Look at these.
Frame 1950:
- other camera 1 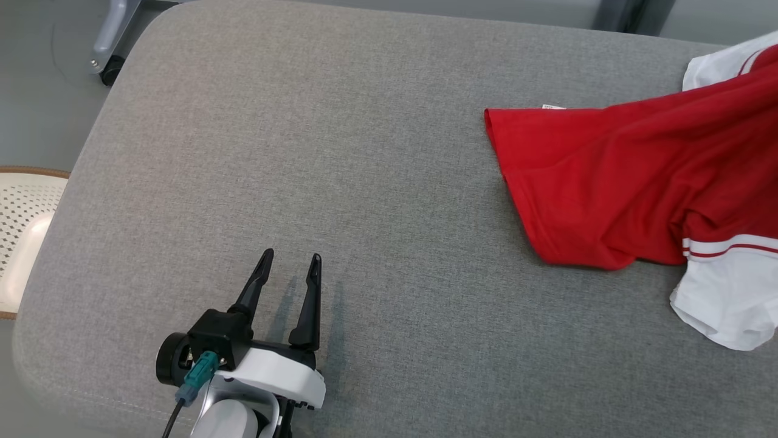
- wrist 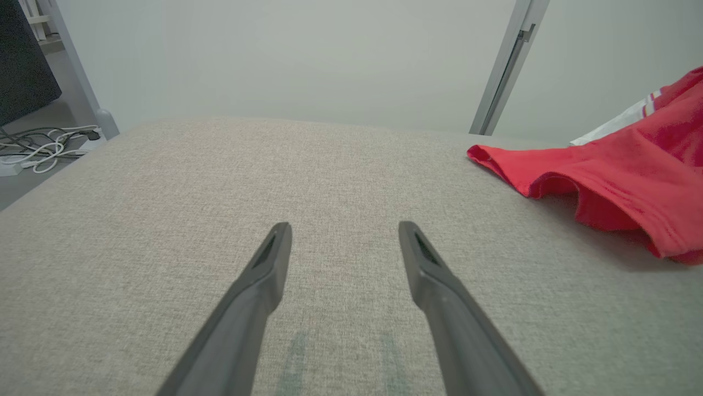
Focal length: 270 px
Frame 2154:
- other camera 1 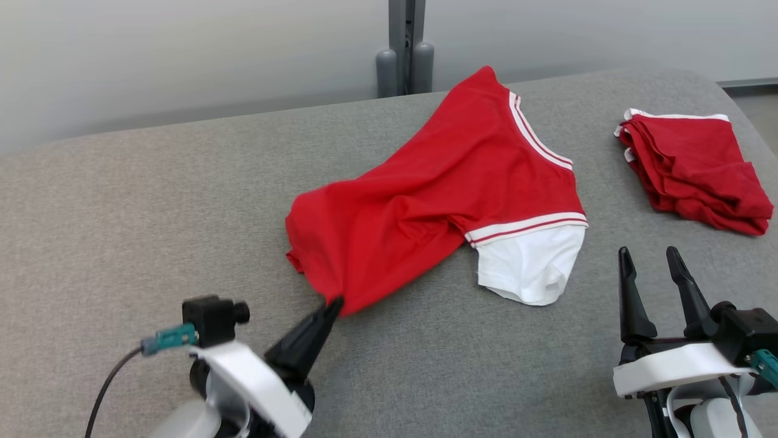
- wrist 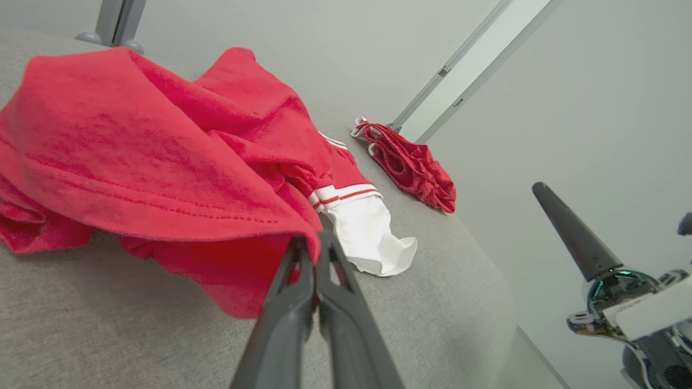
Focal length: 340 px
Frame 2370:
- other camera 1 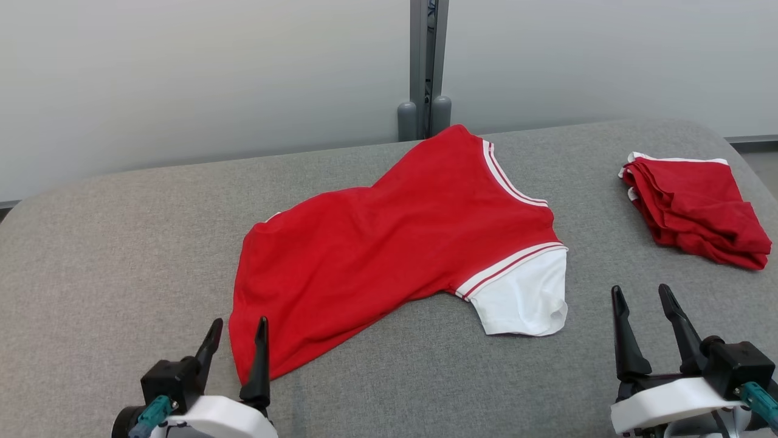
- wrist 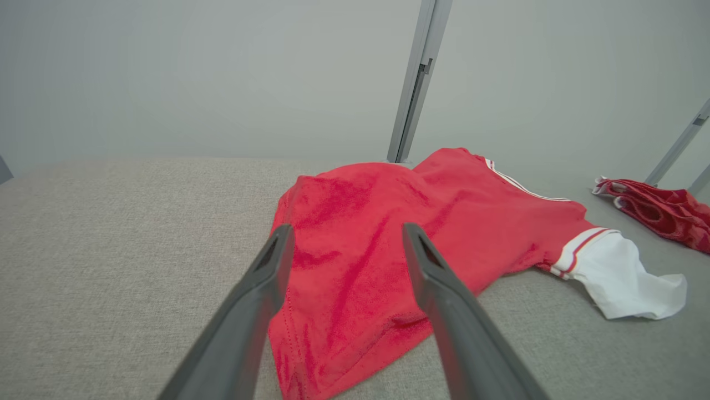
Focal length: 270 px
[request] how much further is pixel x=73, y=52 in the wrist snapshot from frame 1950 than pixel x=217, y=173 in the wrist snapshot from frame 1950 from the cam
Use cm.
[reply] around 33.9 cm
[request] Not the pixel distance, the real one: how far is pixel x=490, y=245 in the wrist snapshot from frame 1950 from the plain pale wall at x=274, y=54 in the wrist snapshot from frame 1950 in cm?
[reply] around 59.2 cm
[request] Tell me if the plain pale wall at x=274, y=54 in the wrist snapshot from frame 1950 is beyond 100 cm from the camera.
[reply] nope
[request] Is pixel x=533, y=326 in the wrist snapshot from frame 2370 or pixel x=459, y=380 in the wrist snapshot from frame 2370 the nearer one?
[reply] pixel x=459, y=380 in the wrist snapshot from frame 2370
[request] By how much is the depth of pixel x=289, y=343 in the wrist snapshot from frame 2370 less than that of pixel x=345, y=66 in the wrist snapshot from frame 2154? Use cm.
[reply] 78.0 cm
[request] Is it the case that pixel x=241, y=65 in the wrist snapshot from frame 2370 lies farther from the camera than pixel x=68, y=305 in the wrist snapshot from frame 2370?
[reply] yep
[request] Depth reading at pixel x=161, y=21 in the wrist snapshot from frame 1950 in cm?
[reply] around 56.6 cm
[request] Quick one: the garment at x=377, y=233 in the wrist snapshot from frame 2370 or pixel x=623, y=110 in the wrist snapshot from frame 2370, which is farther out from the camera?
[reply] pixel x=623, y=110 in the wrist snapshot from frame 2370
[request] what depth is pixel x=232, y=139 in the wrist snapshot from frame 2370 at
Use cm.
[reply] around 66.5 cm
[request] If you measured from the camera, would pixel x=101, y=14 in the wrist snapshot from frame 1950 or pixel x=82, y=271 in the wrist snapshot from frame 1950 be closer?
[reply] pixel x=82, y=271 in the wrist snapshot from frame 1950
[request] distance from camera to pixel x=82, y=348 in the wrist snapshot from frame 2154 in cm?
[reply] around 13.5 cm
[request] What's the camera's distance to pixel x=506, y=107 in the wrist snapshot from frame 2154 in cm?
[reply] around 109.9 cm
